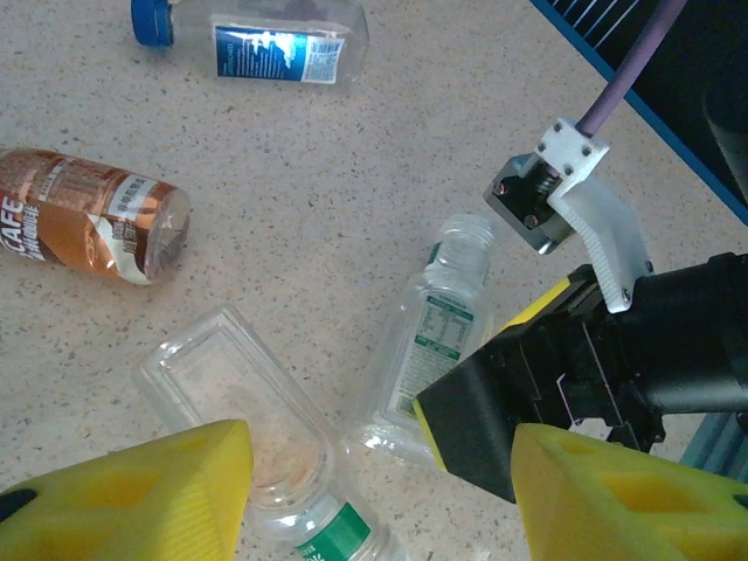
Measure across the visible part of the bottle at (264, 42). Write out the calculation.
Real span ≈ 16.0 cm
Endpoints: (140, 42), (367, 42)
Span in pixels = 367 - 140 = 227 px
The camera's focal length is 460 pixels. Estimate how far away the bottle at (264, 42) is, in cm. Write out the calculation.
Distance from the camera = focal length · real span / span in pixels = 460 · 16.0 / 227 = 32.4 cm
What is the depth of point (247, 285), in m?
0.292
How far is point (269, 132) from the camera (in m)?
0.342
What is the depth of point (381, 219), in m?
0.342
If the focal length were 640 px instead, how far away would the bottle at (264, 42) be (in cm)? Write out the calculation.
Distance from the camera = focal length · real span / span in pixels = 640 · 16.0 / 227 = 45.1 cm
